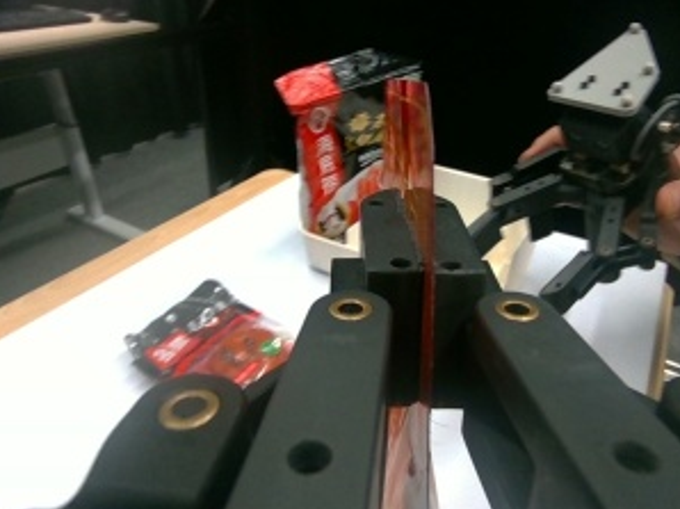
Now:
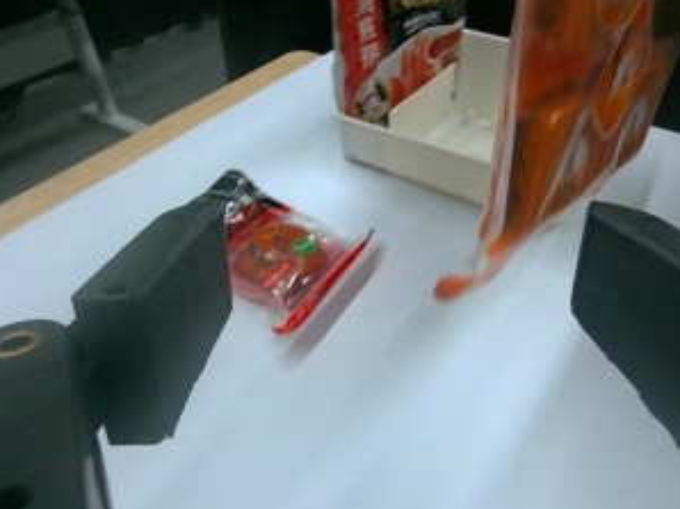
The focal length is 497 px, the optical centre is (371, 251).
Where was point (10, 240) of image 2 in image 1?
[5, 344]
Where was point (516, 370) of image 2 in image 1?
[451, 455]
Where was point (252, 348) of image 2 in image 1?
hidden
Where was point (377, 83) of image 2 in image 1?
[337, 206]
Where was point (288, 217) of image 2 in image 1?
[257, 322]
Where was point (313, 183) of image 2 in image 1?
[281, 290]
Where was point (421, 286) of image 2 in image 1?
hidden
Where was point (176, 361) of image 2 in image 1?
on the gripper
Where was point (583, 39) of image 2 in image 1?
moved
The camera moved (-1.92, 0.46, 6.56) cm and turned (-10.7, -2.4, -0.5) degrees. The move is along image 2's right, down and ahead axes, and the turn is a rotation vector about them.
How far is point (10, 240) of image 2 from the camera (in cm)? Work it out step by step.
Match in image 1: (5, 344)
Lens distortion: small
Corrected for the turn = (5, 344) rotated by (10.7, 2.4, 0.5) degrees = (41, 246)
Disparity in x = 41 - 10 = 31 px
Pixels from centre = 41 - 371 = -330 px
Depth = (focal length * move right - pixels from centre * move ahead) / disparity = (497 * (-1.92) - (-330) * 6.56) / 31 = (-954.24 - (-2164.8)) / 31 = 1210.56 / 31 = 39.1 cm
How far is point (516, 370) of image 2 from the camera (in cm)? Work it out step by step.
Match in image 1: (451, 455)
Lens distortion: small
Corrected for the turn = (451, 455) rotated by (10.7, 2.4, 0.5) degrees = (466, 355)
Disparity in x = 466 - 516 = -50 px
Pixels from centre = 466 - 371 = 95 px
Depth = (focal length * move right - pixels from centre * move ahead) / disparity = (497 * (-1.92) - 95 * 6.56) / (-50) = (-954.24 - 623.2) / (-50) = -1577.44 / (-50) = 31.5 cm
